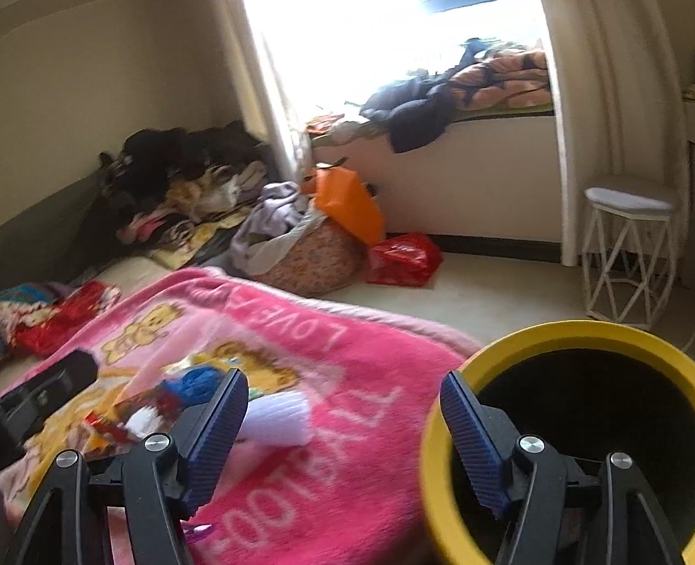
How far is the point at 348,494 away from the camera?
22.8cm

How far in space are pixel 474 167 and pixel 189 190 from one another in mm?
1405

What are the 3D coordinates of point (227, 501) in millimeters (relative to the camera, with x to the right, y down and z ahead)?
(-103, 187, 231)

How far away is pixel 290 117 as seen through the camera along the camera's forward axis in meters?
1.771

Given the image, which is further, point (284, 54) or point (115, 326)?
point (284, 54)

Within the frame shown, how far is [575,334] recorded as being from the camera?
26.3cm

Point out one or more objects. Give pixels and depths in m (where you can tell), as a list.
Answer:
- yellow bin [589,334]: 0.256 m
- window ledge [493,114]

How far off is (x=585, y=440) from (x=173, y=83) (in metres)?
3.053

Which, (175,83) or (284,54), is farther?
(175,83)

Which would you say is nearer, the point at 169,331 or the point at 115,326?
the point at 169,331

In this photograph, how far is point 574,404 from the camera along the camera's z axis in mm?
268

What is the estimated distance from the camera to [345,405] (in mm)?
315

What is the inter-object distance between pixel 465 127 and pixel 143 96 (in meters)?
2.326

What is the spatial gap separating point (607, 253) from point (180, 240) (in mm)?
1909

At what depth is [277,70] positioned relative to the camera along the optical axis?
1.622 meters

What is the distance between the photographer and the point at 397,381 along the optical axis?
1.057ft

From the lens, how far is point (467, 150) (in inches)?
52.01

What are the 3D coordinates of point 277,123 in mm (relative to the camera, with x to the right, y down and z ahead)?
(-391, -893, 1720)
